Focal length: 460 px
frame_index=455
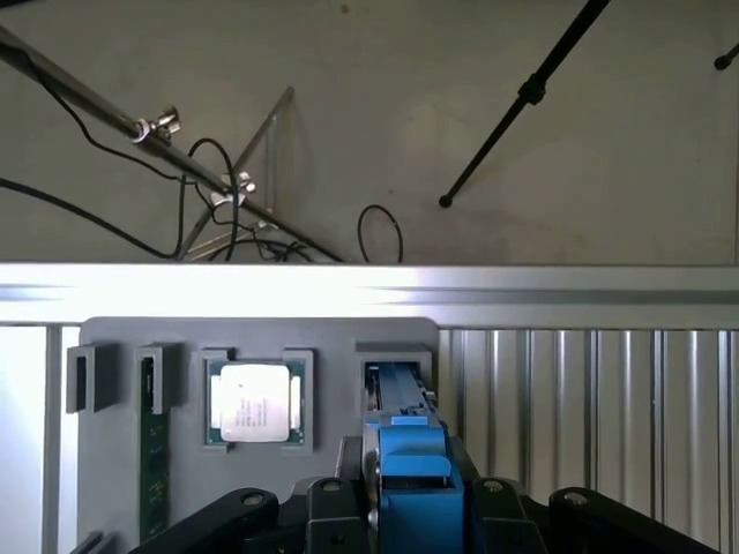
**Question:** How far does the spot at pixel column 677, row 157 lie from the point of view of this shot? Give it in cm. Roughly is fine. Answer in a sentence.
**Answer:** The spot at pixel column 677, row 157 has a depth from the camera of 110 centimeters.

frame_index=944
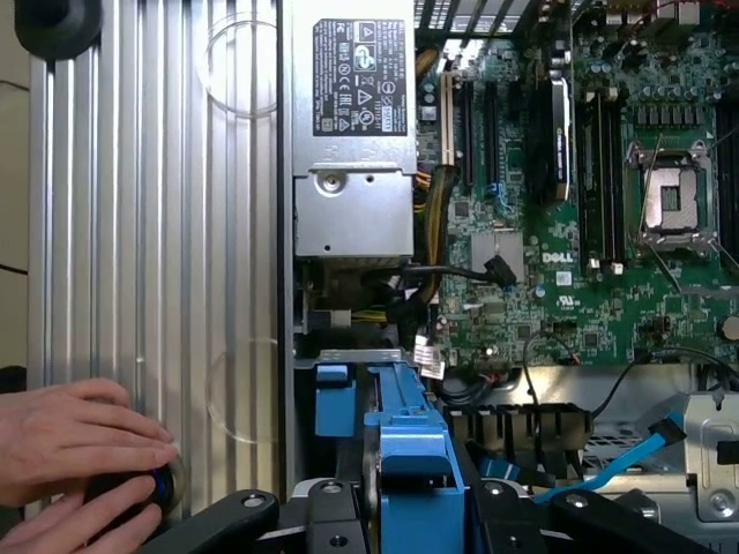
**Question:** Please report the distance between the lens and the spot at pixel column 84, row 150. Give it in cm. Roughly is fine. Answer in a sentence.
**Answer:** From the lens, the spot at pixel column 84, row 150 is about 41 centimeters away.

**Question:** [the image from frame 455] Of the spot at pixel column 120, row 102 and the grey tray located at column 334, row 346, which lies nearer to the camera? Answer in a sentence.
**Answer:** The spot at pixel column 120, row 102 and the grey tray located at column 334, row 346 differ in depth, and the closer of them is the grey tray located at column 334, row 346.

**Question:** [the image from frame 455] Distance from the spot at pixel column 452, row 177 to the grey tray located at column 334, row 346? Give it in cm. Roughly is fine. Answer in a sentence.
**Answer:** The grey tray located at column 334, row 346 and the spot at pixel column 452, row 177 are 92 centimeters apart.

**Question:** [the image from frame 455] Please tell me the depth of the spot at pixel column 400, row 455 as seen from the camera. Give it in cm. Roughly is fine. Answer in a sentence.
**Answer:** From where the picture was taken, the spot at pixel column 400, row 455 is about 10 centimeters away.

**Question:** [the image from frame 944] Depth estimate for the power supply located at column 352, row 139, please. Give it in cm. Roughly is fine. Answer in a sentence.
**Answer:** The depth of the power supply located at column 352, row 139 is 24 centimeters.

